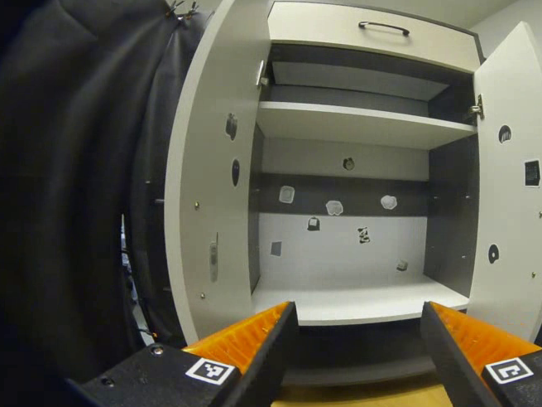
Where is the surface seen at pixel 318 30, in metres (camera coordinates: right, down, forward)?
(0.062, -0.394, 0.425)

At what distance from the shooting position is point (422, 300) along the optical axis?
48.4 centimetres

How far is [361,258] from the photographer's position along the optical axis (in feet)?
2.25

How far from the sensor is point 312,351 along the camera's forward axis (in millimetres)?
598

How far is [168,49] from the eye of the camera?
29.77 inches

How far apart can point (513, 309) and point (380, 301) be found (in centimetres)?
29.2

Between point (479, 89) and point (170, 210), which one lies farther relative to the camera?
point (479, 89)

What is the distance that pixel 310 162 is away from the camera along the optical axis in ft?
2.29

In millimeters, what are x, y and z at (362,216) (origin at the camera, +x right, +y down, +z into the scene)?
(246, 42, 681)

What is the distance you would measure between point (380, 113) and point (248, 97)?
258mm

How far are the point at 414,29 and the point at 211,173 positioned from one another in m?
0.53

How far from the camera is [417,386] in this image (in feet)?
1.54

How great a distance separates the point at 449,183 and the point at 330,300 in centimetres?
43.9

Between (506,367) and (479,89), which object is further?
(479,89)

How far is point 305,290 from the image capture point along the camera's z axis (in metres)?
0.62

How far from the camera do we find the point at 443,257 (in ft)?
1.84

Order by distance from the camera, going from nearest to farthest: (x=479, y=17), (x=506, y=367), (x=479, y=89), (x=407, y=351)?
(x=506, y=367) → (x=479, y=89) → (x=407, y=351) → (x=479, y=17)

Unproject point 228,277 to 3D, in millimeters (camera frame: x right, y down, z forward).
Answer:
(-60, 107, 335)

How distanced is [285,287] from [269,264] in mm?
97

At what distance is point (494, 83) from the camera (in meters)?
0.33

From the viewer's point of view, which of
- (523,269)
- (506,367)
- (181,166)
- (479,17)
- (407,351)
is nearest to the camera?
(506,367)

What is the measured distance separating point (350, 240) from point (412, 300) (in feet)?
0.83

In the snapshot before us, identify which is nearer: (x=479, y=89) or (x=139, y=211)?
(x=479, y=89)
